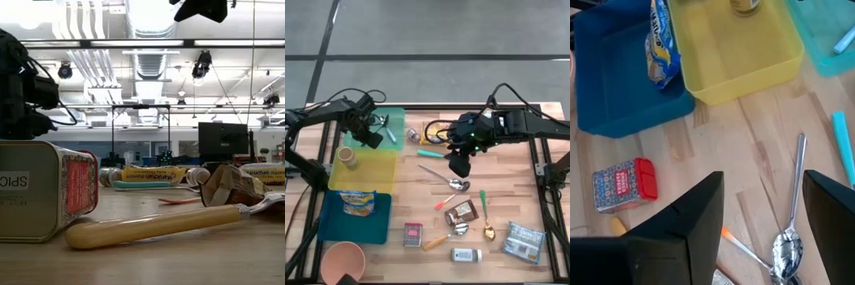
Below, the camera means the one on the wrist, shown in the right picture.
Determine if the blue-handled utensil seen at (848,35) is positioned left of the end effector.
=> no
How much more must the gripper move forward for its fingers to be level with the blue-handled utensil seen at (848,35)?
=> 37.3 centimeters
